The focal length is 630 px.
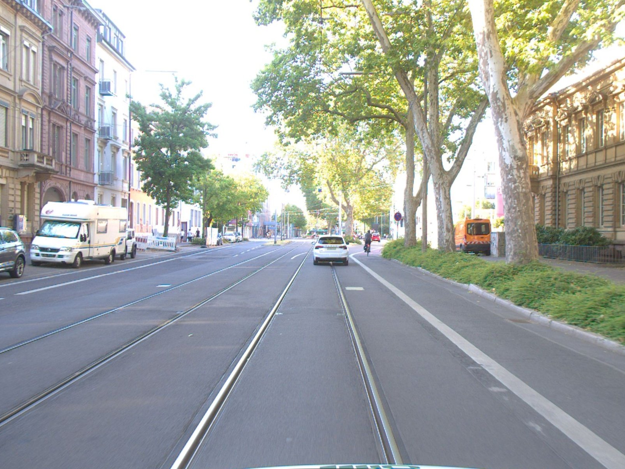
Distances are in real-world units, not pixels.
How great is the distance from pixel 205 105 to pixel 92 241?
24351 mm

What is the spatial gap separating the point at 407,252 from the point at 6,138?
73.2 ft

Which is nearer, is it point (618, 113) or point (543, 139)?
point (618, 113)

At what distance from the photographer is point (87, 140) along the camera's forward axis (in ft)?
156

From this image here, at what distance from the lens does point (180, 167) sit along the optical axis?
5250 centimetres

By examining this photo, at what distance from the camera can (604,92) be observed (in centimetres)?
3498

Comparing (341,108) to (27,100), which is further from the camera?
(341,108)

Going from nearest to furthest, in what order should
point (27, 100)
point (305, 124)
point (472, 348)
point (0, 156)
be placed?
point (472, 348), point (0, 156), point (27, 100), point (305, 124)

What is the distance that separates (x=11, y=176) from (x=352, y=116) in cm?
2028

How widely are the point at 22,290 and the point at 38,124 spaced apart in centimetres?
2352

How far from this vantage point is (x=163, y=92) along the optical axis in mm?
53102

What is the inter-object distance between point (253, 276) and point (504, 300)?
9.63m

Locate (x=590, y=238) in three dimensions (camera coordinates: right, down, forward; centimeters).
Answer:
(1504, 23, 3359)

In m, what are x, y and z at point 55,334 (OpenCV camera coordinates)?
(-3.75, 1.39, 9.36)

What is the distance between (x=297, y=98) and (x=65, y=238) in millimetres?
16011

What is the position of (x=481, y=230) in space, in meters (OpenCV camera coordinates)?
(11.73, -0.27, 43.31)

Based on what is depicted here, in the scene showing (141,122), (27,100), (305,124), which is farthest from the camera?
(141,122)

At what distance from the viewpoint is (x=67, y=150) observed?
4257cm

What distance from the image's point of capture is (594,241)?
33.9 meters

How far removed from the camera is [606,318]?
1011cm

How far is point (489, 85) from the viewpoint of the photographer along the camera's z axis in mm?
17378

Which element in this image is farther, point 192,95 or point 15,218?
point 192,95

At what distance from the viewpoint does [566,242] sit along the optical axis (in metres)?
32.2
